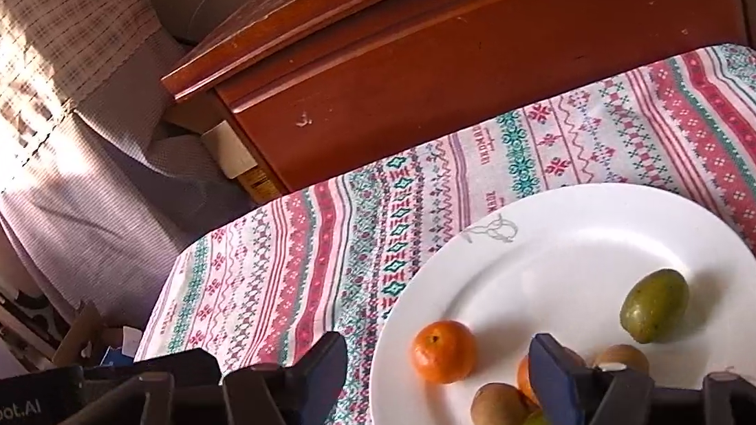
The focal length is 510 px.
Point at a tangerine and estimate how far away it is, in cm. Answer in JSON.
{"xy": [444, 351], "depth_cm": 24.3}
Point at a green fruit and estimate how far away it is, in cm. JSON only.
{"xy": [654, 306], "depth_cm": 21.0}
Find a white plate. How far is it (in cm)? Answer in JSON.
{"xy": [580, 256], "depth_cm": 27.5}
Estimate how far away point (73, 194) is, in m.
0.534
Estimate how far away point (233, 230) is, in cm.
45.3
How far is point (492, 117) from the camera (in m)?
0.402
